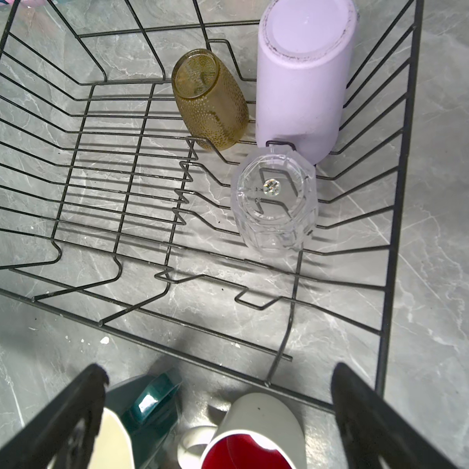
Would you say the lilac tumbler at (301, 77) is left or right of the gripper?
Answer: right
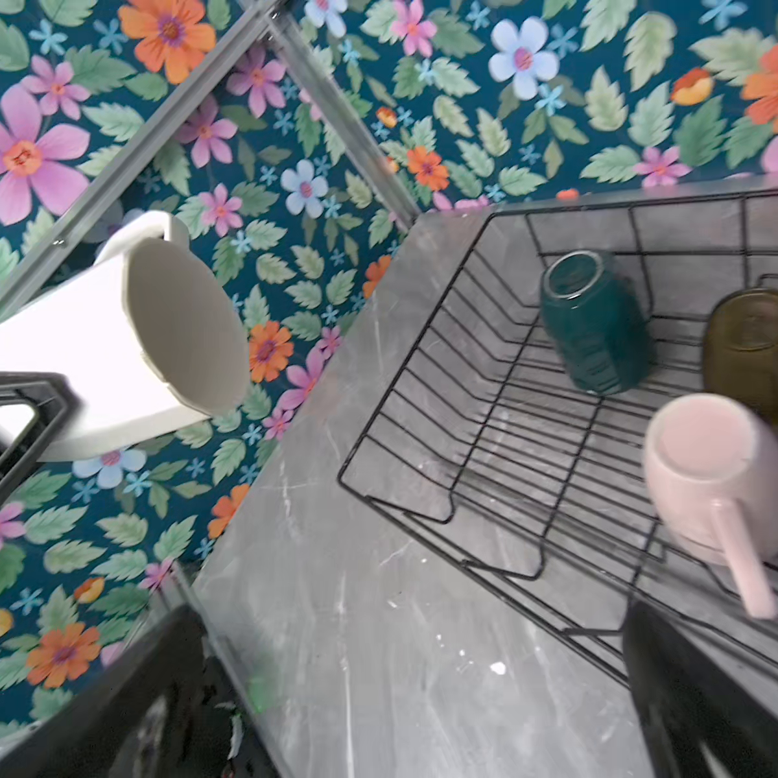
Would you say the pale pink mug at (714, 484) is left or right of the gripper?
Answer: right
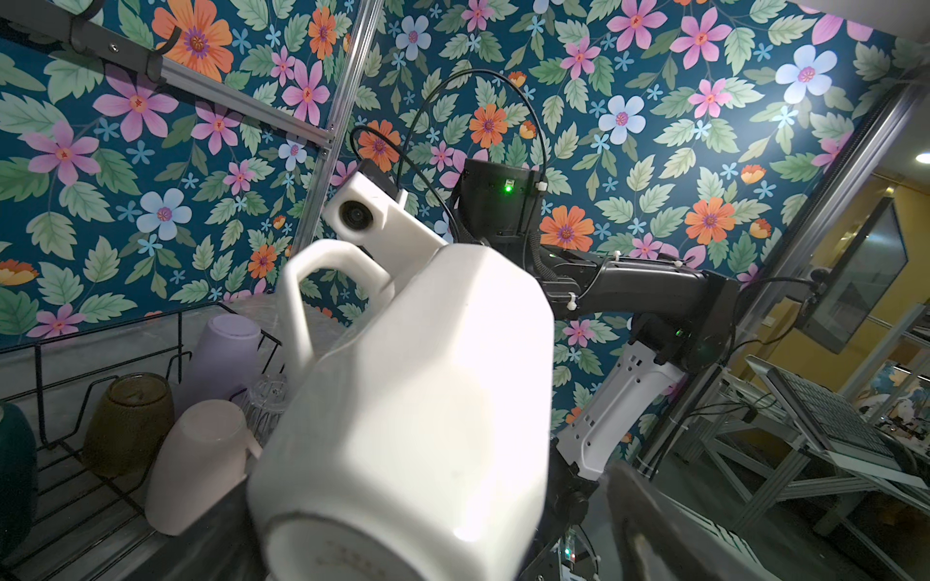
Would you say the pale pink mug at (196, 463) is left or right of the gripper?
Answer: left
